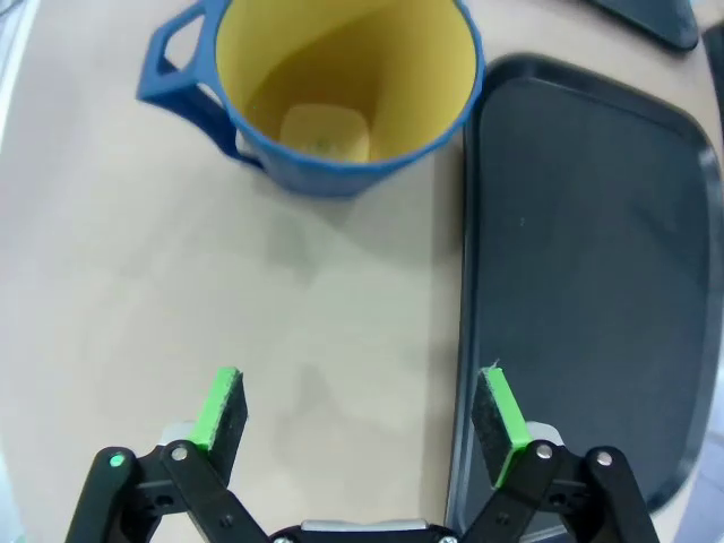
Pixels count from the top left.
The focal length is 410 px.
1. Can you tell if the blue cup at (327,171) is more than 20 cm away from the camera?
No
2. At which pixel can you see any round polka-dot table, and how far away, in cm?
No round polka-dot table visible
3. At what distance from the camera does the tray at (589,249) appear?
24.0 cm
